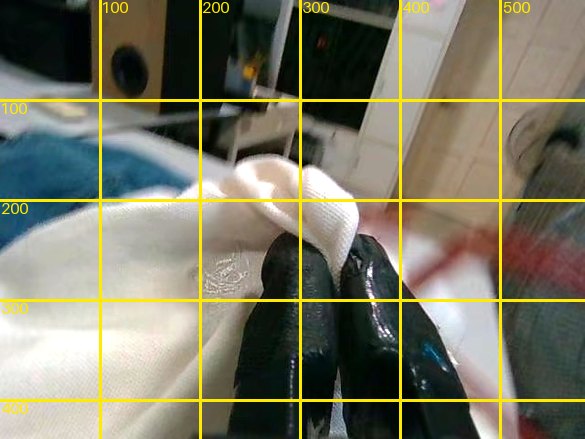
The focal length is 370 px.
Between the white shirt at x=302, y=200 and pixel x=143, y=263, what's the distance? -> 59 mm
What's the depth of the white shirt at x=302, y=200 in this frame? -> 81 mm
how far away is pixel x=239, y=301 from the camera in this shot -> 98 mm
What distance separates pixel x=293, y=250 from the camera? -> 75 mm
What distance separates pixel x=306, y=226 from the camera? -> 80 mm
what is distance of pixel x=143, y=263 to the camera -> 112 mm
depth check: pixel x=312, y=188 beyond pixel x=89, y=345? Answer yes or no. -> no
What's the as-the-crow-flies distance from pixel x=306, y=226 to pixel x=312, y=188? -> 8 mm
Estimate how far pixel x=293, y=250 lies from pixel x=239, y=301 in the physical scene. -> 31 mm
